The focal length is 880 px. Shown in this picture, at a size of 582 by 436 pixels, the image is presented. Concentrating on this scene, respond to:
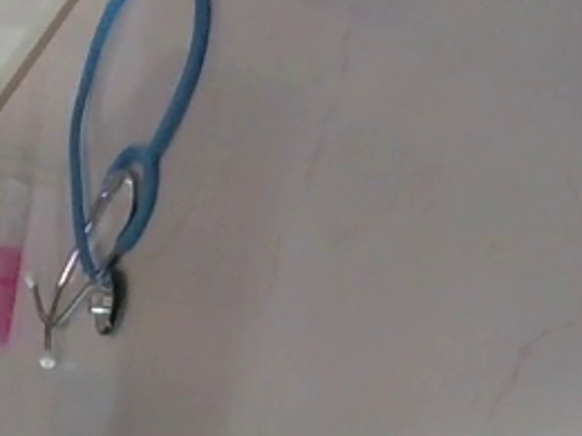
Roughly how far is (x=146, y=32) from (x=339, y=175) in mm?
275

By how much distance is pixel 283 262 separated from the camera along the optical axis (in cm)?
43.5

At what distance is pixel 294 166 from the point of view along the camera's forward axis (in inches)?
17.56

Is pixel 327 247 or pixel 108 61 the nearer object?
pixel 327 247

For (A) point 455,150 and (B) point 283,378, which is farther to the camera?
(B) point 283,378

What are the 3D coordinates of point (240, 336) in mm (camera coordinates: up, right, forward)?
(-62, -26, 454)

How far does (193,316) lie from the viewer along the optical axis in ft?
1.635

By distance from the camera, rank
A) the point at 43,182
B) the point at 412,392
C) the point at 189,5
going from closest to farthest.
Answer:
the point at 412,392, the point at 189,5, the point at 43,182

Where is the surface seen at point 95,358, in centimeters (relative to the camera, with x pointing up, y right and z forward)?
(-9.7, -13.4, 59.7)

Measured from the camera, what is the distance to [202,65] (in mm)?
552

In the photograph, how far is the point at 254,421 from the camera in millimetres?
428

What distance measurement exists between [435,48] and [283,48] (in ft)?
0.396

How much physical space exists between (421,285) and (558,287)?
67 mm

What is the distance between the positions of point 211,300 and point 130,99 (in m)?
0.207

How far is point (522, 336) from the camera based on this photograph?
305mm

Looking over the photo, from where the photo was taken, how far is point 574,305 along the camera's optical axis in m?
0.291

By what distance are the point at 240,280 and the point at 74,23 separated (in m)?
0.394

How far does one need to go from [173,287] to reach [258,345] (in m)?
0.105

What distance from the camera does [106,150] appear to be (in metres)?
0.653

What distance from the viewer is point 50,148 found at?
0.755 m

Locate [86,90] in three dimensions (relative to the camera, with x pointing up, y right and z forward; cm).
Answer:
(9.9, -16.0, 70.2)

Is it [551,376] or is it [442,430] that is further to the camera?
[442,430]

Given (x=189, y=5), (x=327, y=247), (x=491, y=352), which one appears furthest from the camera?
(x=189, y=5)
